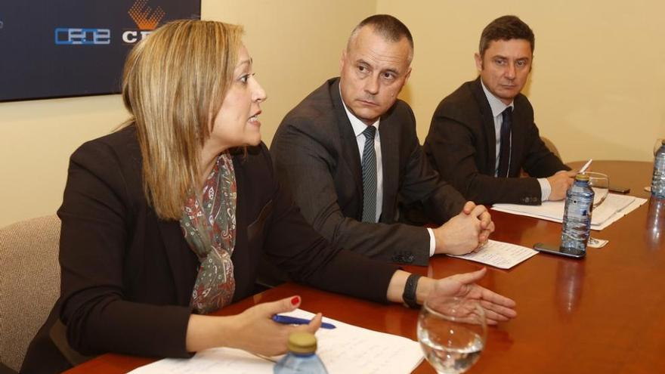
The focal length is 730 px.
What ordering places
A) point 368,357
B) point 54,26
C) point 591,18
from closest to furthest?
1. point 368,357
2. point 54,26
3. point 591,18

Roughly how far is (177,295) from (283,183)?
519 mm

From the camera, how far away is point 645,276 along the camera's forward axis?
2242 mm

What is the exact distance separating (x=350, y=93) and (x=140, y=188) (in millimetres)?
1223

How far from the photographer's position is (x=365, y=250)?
7.80ft

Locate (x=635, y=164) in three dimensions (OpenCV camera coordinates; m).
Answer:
(1.77, -0.13, 4.26)

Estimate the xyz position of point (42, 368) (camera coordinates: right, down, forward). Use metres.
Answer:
(-0.70, 0.44, 1.76)

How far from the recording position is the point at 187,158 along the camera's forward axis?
182 cm

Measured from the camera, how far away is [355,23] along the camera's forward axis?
17.2 ft

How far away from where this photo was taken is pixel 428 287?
1883 millimetres

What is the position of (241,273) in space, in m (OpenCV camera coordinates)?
(-0.25, 0.23, 1.97)

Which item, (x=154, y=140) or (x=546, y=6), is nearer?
(x=154, y=140)

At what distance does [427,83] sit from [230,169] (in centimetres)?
366

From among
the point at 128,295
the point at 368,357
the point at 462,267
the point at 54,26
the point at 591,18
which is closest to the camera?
the point at 368,357

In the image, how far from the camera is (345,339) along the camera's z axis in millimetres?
1623

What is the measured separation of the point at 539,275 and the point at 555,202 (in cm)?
106

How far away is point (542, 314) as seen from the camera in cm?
186

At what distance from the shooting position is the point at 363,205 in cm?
283

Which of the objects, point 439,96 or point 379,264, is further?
point 439,96

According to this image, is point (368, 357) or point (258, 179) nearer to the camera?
point (368, 357)

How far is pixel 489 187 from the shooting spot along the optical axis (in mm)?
3170

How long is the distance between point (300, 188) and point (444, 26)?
3.18 m

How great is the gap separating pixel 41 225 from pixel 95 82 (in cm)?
148
